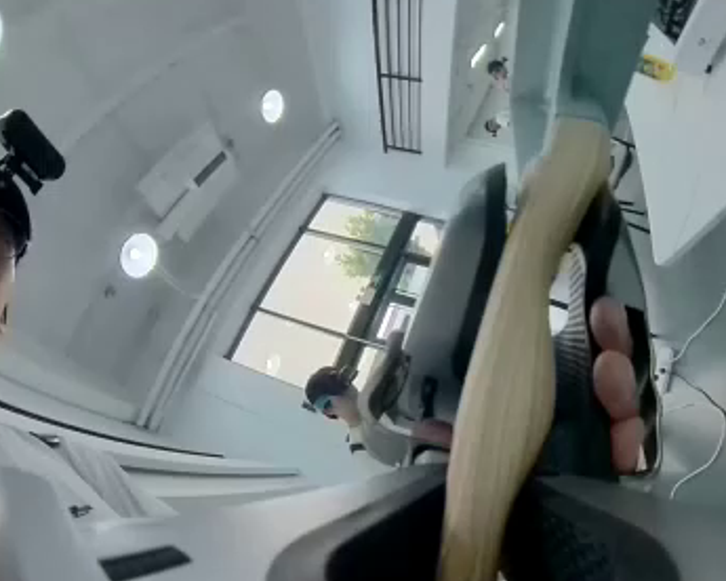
Input: Work out how far the spot at pixel (451,51) is from the point @ (508,382). [m] Answer in a sentence.
Output: They're about 5.78 metres apart.
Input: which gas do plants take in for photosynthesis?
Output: carbon dioxide
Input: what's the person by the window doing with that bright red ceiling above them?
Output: the ceiling isn't red, it's a pale whitish grey.
Input: Is the spot at pixel (232,422) nearer the camera than the spot at pixel (358,293) is?
Output: yep
Input: Tell me which of the spot at pixel (451,51) and the point @ (508,382) sits nearer to the lens. Answer in a sentence.
Output: That would be the point @ (508,382).
Input: camera to the spot at pixel (192,430) distance pls
[m] Tell me briefly.
Output: Somewhere near 4.21 metres.
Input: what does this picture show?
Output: a tilted close-up of a light wooden handle-like object in front of a gripper, with a bright white room and people behind it.
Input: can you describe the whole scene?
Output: the view is tilted inside a bright, pale room with round ceiling lights and a large dark-framed window. a smooth light-wood object fills much of the foreground near some dark gripper parts and a few fingertips. there are people in the background, plus a white table and some loose cables on the right.
